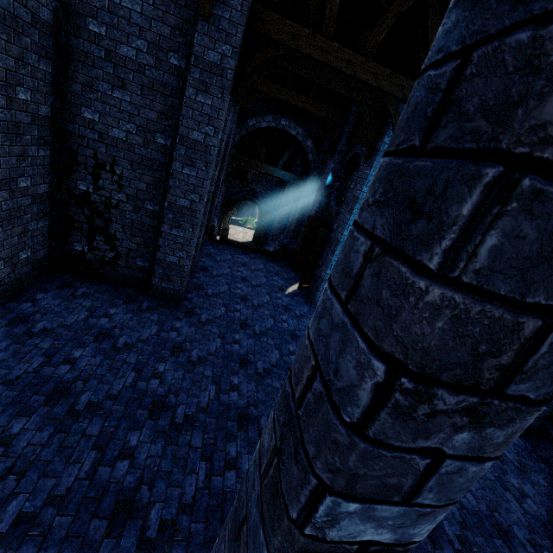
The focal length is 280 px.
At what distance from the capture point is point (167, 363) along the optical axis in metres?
5.61

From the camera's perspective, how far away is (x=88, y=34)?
5379 mm

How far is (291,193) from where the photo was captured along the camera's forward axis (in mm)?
21391

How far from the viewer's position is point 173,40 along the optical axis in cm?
554

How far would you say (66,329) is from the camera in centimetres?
555

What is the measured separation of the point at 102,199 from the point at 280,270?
298 inches

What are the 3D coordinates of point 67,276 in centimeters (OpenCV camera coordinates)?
(-539, -1, 714)

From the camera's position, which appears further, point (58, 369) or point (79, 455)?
point (58, 369)

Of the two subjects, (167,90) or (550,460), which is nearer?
(167,90)

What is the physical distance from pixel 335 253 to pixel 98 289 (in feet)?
23.4

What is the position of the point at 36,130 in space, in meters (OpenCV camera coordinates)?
(-4.68, -2.84, 5.39)

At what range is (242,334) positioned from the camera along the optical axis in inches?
288

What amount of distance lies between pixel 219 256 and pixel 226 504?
9.16m

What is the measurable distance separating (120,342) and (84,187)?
3746 millimetres

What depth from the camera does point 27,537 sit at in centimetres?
290

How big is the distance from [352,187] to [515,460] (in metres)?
8.39

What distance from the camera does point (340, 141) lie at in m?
11.9

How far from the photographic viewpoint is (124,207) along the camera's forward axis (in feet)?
22.1

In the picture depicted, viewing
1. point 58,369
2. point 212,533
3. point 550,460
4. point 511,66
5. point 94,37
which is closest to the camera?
point 511,66

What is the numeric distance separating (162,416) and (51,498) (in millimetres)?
1570

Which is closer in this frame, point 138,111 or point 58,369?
point 58,369

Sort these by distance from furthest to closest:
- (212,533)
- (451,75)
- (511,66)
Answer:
(212,533) → (451,75) → (511,66)

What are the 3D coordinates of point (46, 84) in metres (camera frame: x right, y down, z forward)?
(-4.43, -3.70, 5.32)
